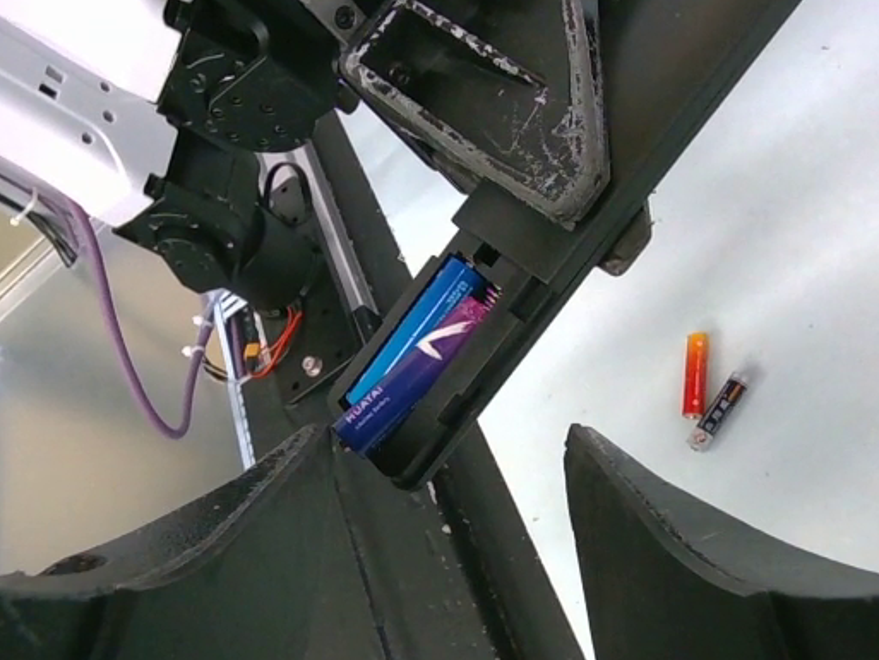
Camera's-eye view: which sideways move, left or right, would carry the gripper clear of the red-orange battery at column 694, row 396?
Left

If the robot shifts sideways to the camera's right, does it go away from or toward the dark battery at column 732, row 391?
Toward

